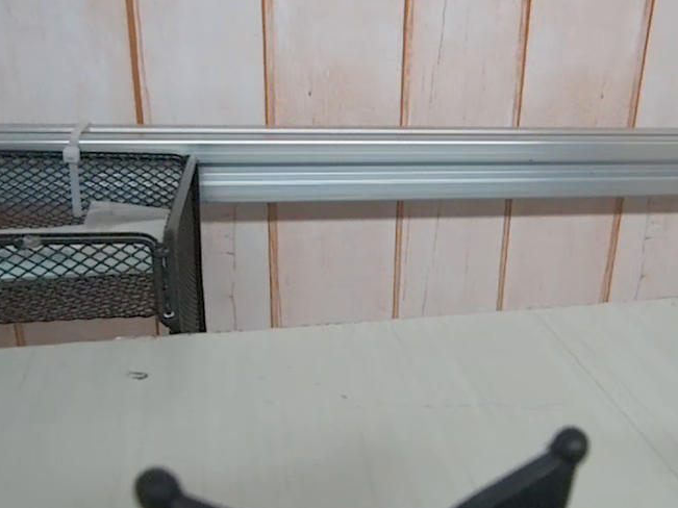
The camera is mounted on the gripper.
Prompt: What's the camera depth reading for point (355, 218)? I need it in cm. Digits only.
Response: 39.1

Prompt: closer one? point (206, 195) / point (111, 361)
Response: point (111, 361)

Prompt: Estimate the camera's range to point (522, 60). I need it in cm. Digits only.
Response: 38.3

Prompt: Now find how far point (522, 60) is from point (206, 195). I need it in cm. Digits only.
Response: 18.5

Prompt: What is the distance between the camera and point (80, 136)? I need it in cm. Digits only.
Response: 33.8

